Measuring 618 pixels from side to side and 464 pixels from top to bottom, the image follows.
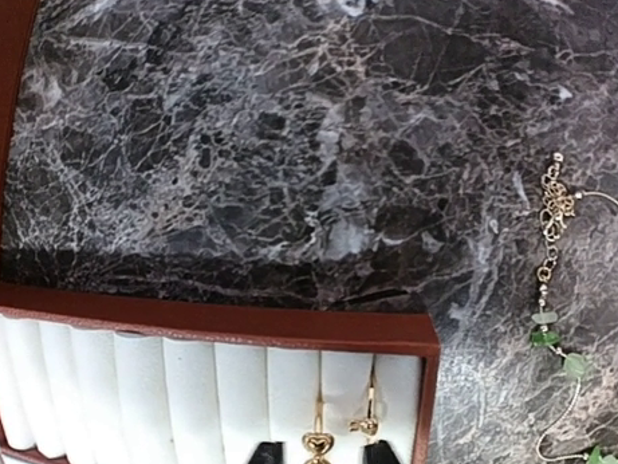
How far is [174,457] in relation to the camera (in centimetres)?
12.5

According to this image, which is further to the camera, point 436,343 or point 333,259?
point 333,259

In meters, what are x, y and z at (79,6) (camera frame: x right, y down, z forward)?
(-0.078, -0.076, 0.129)

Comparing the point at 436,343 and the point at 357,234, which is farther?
the point at 357,234

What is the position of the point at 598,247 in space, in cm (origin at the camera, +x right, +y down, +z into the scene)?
(8.8, 0.5, 12.1)

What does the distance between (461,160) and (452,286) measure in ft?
0.119

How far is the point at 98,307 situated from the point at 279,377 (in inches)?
2.34

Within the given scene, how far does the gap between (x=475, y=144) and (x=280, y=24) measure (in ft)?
0.213

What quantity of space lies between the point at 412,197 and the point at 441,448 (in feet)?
0.276

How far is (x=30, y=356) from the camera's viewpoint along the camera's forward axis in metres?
0.127

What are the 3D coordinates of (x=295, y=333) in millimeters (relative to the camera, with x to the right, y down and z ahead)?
(-4, 26, 117)

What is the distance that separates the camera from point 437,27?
11.7cm

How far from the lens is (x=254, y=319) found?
125 millimetres

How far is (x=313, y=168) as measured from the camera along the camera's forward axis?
0.128 meters

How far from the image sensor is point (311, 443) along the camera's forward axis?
0.115 m

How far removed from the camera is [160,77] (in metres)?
0.130

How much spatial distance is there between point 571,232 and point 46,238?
17.2 cm

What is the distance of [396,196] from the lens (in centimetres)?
12.7

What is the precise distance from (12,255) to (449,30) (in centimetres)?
16.6

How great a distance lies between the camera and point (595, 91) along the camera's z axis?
11.4 centimetres

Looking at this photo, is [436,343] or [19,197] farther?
[19,197]
